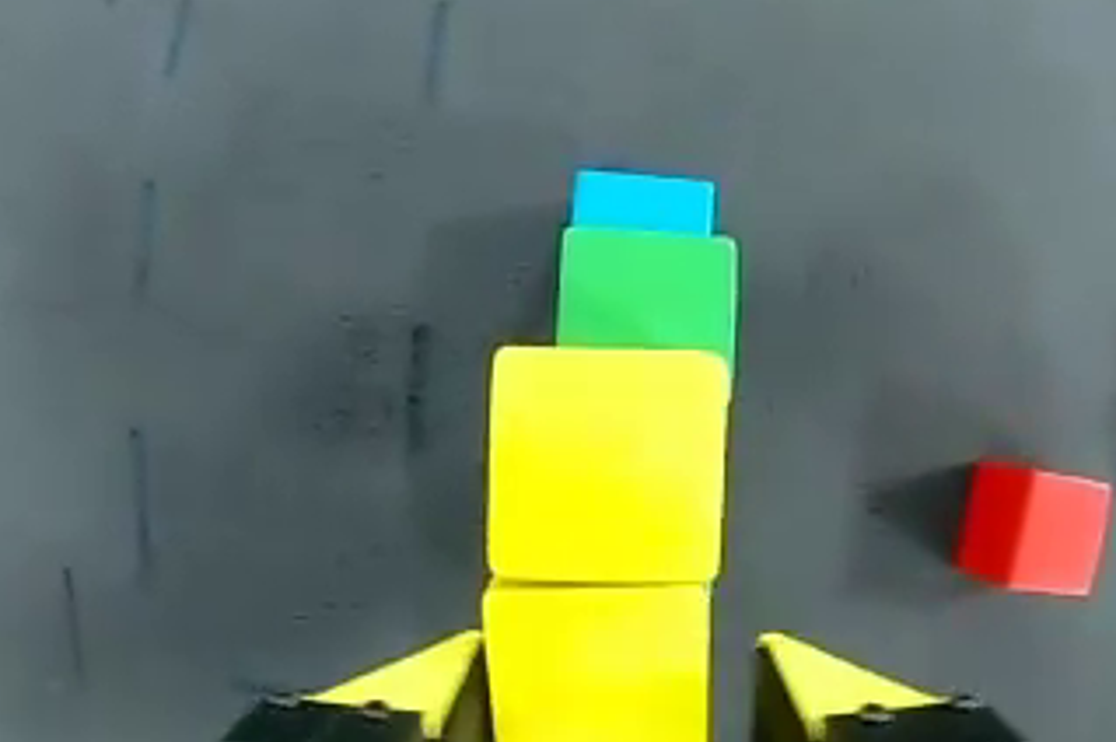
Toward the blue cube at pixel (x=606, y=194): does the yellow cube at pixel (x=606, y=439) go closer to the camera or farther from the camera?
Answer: farther
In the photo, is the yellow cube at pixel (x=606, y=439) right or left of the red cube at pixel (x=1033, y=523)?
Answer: left
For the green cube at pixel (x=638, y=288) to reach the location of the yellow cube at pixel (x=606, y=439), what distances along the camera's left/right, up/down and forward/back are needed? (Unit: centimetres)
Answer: 0.5 centimetres left, 2.2 centimetres down, 2.9 centimetres back
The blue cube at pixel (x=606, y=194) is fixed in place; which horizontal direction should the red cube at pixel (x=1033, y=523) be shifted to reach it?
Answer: left
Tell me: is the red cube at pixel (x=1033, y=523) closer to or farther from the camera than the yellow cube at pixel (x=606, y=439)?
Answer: farther
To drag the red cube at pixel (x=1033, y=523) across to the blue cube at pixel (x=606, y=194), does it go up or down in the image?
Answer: up
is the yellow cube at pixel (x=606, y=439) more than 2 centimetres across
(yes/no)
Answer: yes
